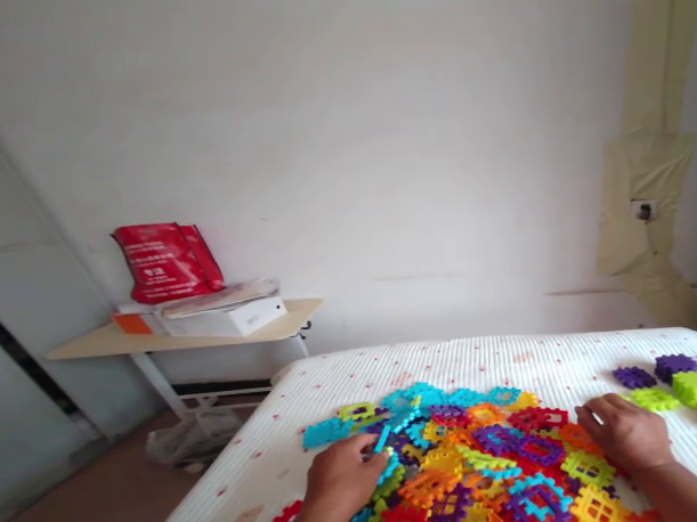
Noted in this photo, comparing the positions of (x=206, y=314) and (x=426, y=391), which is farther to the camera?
(x=206, y=314)

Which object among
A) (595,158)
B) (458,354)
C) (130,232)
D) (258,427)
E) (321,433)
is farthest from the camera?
(130,232)

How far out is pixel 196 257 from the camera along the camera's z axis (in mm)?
1540

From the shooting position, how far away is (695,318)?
3.507 ft

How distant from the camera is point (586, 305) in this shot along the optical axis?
1.249 metres

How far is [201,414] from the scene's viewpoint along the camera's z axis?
4.413 ft

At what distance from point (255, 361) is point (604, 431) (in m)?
1.692

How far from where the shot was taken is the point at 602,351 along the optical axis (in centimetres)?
54.0

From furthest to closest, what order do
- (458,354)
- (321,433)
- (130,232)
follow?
(130,232)
(458,354)
(321,433)

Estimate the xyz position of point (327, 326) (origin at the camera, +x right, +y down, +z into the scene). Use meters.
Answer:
(-0.089, 0.391, 1.662)

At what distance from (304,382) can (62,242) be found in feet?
4.929

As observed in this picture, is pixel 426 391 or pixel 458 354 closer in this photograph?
pixel 426 391

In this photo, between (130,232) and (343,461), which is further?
(130,232)

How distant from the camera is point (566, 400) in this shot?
1.451 ft

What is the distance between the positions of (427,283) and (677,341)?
102.5 centimetres

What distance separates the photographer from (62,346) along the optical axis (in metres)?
1.583

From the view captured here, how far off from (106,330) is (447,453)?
1.520 meters

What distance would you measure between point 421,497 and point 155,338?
1367mm

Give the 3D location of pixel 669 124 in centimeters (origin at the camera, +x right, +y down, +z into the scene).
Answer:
(95.0, -56.9, 96.5)

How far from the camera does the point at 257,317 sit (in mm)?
1289

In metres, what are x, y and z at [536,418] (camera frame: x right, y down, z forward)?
(0.248, 0.287, 0.409)

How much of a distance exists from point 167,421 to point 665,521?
6.262 feet

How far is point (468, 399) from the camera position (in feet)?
1.639
